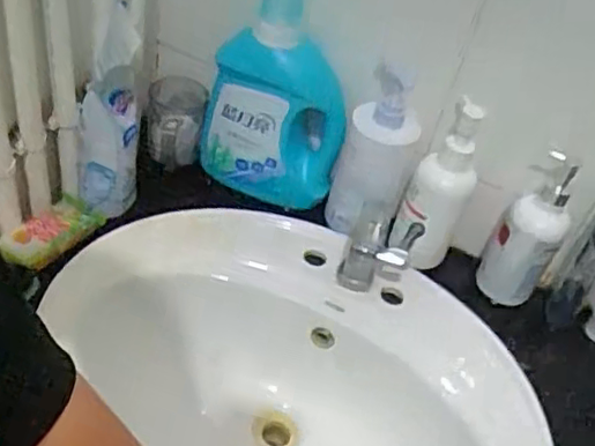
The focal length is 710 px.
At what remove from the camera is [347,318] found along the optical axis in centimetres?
82.0

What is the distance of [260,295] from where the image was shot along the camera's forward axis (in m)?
0.83

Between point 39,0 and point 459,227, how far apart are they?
54.1 centimetres

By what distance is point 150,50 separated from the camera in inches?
38.37

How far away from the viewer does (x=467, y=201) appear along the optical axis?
83.7cm

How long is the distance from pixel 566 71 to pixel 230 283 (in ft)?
1.40

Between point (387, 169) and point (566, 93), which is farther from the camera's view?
point (387, 169)

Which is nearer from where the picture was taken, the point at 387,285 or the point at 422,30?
the point at 422,30

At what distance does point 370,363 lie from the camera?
2.689 ft

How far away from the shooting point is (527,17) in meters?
0.70

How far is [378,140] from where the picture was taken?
83.5cm

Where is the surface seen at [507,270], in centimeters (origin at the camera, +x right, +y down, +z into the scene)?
(25.4, 5.8, 87.4)

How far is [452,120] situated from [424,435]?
35.5 centimetres

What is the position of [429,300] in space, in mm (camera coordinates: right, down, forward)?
(152, 90, 833)

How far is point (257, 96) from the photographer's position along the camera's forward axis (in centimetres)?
85.7

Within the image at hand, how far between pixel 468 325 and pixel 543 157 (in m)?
0.20

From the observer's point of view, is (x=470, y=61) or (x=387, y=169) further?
(x=387, y=169)

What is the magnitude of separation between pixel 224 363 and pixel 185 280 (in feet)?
0.37

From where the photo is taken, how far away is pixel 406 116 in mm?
816

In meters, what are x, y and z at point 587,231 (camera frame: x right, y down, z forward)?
(0.316, 0.009, 0.795)

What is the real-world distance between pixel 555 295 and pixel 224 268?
0.39 metres
